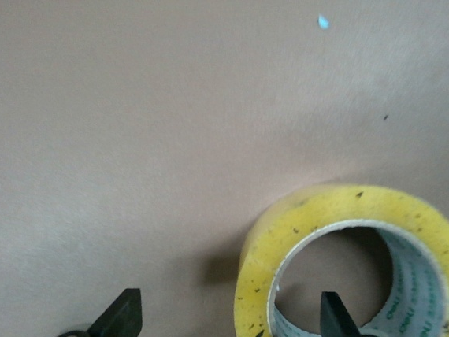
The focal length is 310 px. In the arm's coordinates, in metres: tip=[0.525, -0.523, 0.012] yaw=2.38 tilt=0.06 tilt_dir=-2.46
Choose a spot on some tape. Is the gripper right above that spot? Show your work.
Tape: at (343, 206)
Going straight down, the gripper lands at: (233, 295)
Offset right in the picture ≈ 0.051 m
Offset up in the picture ≈ 0.057 m
Picture right, in the arm's axes = (cos(yaw), sin(yaw)) = (cos(2.38), sin(2.38)) = (-0.724, 0.690)
Picture up, in the arm's axes = (-sin(yaw), cos(yaw)) = (-0.690, -0.724)
Move = offset right × picture right + offset up × picture up = 0.051 × (-0.724, 0.690) + 0.057 × (-0.690, -0.724) = (-0.076, -0.006) m
Goal = tip + move = (0.525, -0.523) + (-0.076, -0.006) = (0.449, -0.529) m
Distance to move = √((-0.076)² + (-0.006)²) = 0.076 m
Lined up (within 0.02 m)? 0.076 ≥ 0.02, so no
